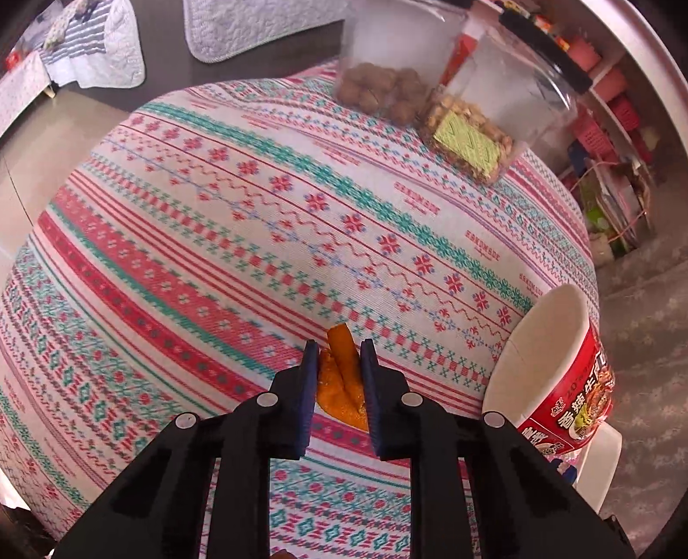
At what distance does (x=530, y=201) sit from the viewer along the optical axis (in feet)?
0.83

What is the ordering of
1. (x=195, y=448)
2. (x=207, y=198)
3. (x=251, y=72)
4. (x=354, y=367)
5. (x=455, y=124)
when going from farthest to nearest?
(x=251, y=72)
(x=455, y=124)
(x=207, y=198)
(x=354, y=367)
(x=195, y=448)

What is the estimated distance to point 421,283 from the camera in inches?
7.10

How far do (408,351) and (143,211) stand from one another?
0.20m

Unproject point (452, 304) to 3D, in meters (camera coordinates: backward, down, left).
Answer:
(-0.182, 0.018, -0.078)

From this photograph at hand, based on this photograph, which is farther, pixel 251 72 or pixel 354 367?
pixel 251 72

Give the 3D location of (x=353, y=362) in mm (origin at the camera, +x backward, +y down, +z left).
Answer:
(-111, 35, -4)

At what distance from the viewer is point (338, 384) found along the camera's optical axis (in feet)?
0.36

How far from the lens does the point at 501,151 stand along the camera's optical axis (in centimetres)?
21.3

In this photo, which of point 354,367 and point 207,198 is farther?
point 207,198

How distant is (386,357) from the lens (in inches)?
6.29

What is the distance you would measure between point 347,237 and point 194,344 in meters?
0.12

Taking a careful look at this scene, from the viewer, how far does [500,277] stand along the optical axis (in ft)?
0.67

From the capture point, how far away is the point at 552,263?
228 mm

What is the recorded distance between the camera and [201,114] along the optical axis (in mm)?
180

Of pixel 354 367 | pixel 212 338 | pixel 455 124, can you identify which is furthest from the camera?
pixel 455 124

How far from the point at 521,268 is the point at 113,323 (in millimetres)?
326

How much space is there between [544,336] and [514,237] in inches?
4.54

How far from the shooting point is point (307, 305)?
15.6 centimetres

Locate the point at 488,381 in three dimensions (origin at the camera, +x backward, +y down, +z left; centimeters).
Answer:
(-17.2, 7.6, -10.9)

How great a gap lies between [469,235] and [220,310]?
0.639ft

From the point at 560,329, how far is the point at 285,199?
7.82 inches

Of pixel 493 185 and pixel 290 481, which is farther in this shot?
pixel 493 185
